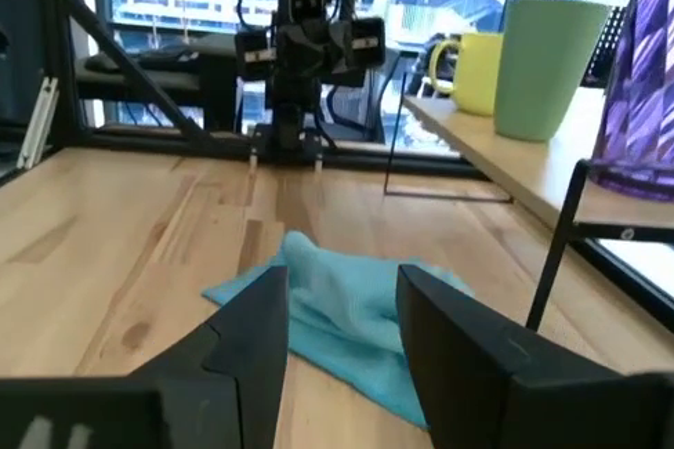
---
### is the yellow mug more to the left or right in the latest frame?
Right.

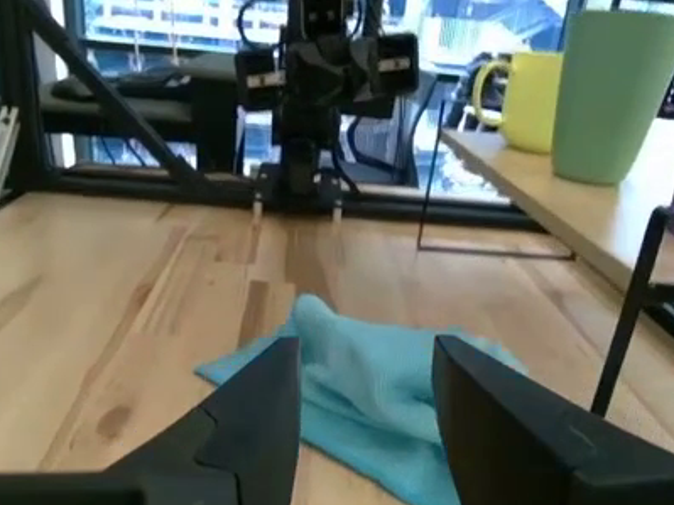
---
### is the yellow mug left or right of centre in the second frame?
Right.

